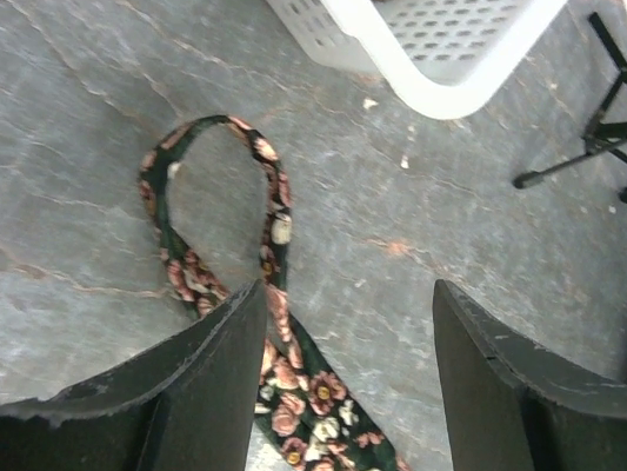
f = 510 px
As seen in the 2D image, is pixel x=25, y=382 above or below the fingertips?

Pixel x=25, y=382 appears below the fingertips in the 2D image.

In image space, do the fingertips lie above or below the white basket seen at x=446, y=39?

The fingertips appear below the white basket seen at x=446, y=39 in the picture.

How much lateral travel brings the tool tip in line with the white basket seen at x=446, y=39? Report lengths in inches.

Around 1.9 in to the right.

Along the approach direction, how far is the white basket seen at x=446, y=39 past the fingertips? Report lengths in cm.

Approx. 15.1 cm.

